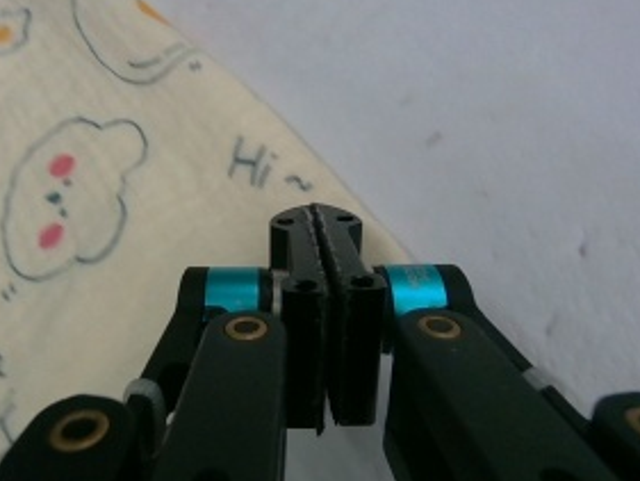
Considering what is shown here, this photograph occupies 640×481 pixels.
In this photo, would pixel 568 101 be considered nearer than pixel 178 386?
No

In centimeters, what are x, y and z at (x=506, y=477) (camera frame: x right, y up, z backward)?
(1.7, -2.2, -4.9)

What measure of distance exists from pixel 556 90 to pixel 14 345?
0.156 meters

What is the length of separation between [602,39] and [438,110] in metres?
0.044

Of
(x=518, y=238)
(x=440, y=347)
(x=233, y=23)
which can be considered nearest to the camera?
(x=440, y=347)

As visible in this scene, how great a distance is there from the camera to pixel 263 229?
12.7 centimetres

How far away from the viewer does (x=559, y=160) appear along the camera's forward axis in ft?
0.398

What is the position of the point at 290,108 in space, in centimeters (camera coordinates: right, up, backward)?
(-0.9, 3.8, -14.3)

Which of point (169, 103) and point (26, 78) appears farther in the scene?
point (26, 78)

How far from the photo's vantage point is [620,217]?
0.113 meters

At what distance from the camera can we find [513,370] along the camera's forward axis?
64mm

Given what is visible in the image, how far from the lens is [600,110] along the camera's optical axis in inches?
4.92

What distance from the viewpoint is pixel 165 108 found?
0.152 metres

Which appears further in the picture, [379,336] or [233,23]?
[233,23]

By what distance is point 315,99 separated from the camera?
14.3 centimetres

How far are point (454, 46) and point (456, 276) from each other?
0.084 m

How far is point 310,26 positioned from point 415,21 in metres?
0.032

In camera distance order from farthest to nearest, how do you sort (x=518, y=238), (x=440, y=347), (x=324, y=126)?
(x=324, y=126), (x=518, y=238), (x=440, y=347)

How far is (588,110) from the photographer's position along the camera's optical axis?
0.412 feet

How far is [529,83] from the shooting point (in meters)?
0.132

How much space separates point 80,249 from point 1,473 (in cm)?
9.8

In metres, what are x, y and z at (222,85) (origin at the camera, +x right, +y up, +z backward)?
(-0.031, 0.049, -0.152)
